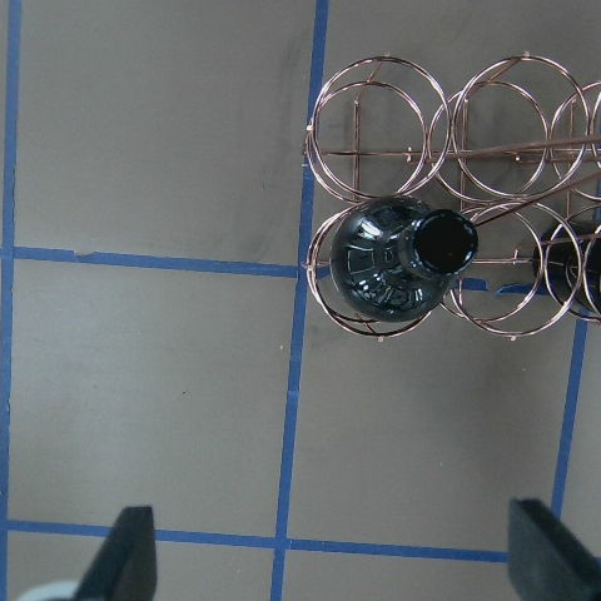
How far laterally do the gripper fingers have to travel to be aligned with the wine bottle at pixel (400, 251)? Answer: 3.8 centimeters to the right
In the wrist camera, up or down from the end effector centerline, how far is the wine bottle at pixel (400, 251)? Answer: 7.2 centimeters up
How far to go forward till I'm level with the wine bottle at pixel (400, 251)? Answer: 9.7 centimeters
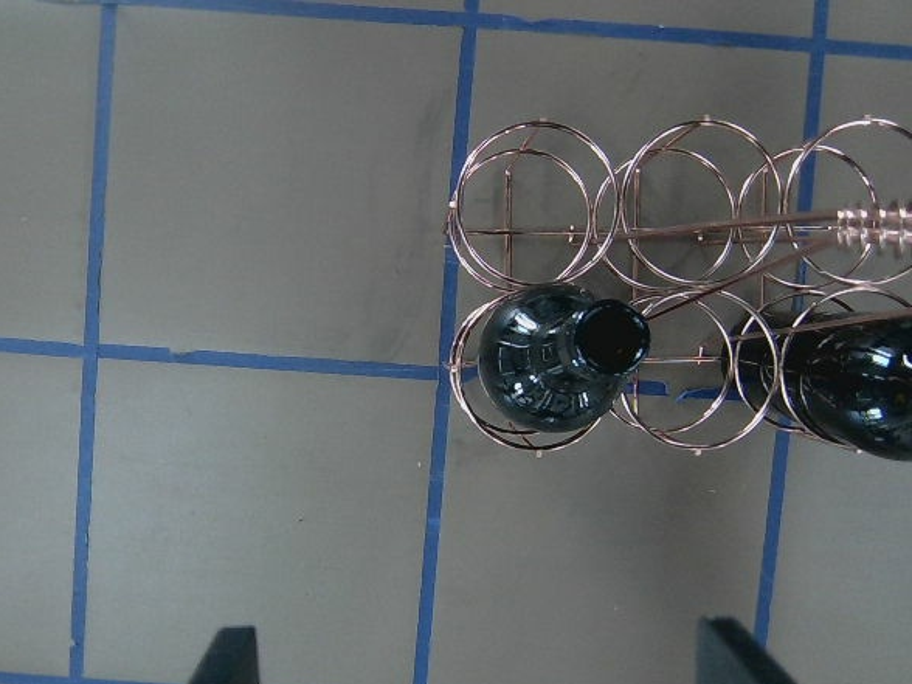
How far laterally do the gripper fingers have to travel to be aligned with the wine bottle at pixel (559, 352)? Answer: 4.1 centimeters to the right
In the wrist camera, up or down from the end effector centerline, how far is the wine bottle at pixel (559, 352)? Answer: 5.5 centimeters up
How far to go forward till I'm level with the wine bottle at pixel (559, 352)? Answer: 11.7 centimeters
